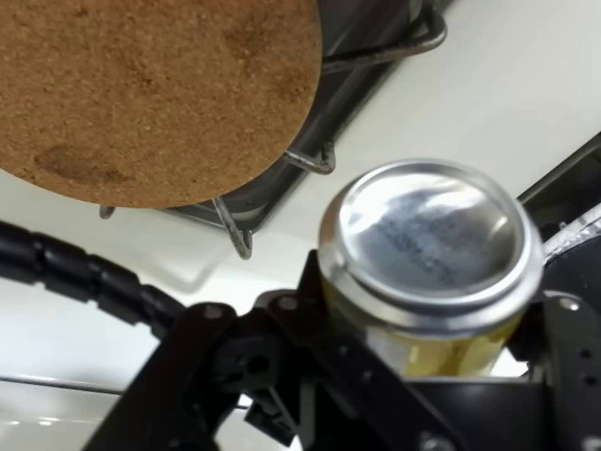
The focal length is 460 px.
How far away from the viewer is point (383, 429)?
0.07 metres

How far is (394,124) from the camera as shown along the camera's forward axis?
305 millimetres

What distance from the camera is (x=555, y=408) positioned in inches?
3.07

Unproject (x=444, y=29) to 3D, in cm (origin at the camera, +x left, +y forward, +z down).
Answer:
(-7.3, 22.9, -9.9)

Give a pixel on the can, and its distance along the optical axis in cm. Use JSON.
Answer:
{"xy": [429, 232], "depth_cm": 12.5}

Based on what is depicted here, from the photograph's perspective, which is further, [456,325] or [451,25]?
[451,25]

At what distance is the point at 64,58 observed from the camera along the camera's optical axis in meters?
0.21

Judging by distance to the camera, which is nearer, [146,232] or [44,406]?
[146,232]

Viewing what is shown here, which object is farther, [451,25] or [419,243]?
[451,25]

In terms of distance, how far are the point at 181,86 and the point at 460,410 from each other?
19.2 cm

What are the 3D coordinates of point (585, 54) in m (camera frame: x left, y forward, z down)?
(-0.176, 0.277, -0.106)

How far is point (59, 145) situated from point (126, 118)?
3.9cm

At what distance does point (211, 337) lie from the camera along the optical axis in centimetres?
10.7

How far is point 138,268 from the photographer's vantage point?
371mm

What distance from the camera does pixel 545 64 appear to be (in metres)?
0.28

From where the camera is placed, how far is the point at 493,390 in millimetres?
91

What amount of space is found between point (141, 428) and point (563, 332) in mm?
94

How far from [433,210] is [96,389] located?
50.4 cm
